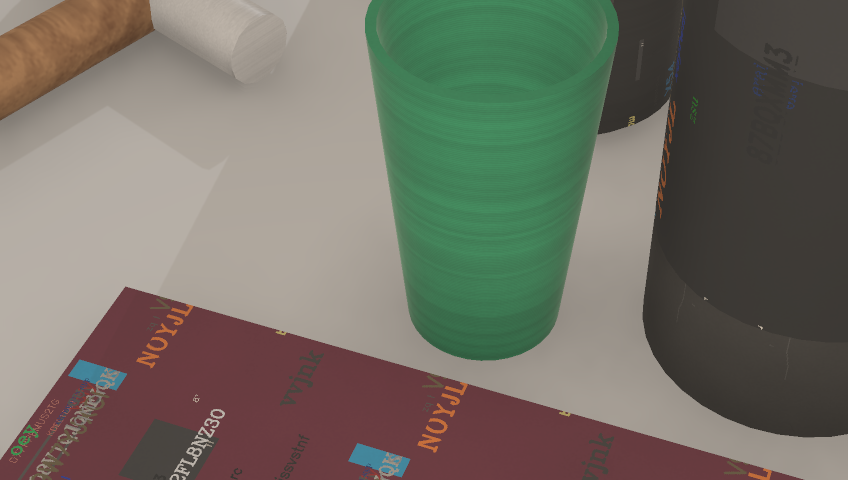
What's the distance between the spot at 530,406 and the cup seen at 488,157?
78 millimetres
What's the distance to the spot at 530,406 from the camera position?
434 millimetres
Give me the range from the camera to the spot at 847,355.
418 millimetres
